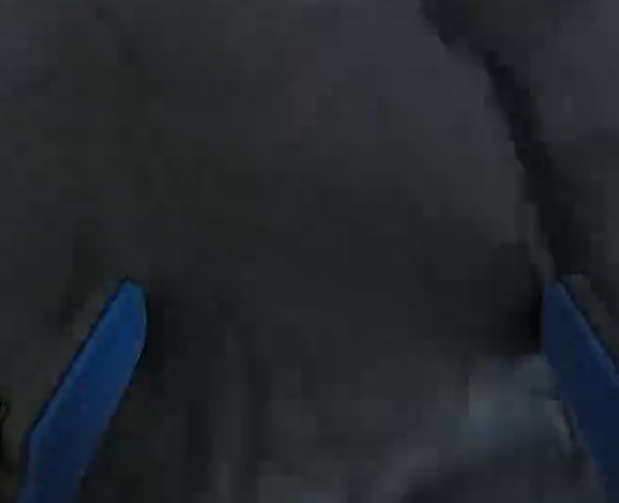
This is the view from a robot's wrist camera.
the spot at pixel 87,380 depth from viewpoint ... 9.5 centimeters
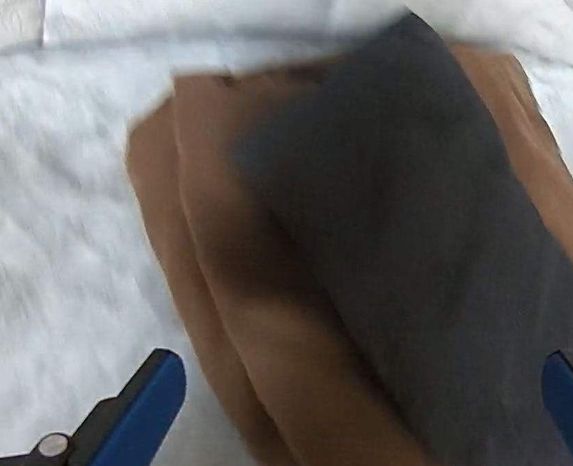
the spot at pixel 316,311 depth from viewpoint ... 16.2 centimeters
